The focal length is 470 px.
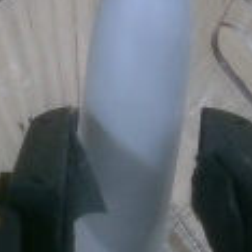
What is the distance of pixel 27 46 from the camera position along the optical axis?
0.712 feet

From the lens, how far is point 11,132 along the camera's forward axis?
20.3 centimetres

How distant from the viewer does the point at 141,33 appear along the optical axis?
8.1 cm

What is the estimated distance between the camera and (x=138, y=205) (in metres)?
0.091

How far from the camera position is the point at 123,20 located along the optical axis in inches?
3.18

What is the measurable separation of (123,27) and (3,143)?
13.3 centimetres

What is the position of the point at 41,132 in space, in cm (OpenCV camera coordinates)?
(-1.6, 0.1, 9.0)

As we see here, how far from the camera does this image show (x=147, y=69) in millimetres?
83

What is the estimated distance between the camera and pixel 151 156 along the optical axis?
0.289 ft

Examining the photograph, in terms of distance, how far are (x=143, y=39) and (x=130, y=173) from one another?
0.082 feet

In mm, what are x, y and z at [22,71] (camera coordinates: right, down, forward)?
(-48, -25, 213)

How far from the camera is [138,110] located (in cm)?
8.5

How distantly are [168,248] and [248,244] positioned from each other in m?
0.119

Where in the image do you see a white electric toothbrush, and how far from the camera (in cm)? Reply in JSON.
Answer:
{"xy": [134, 123], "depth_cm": 8.6}
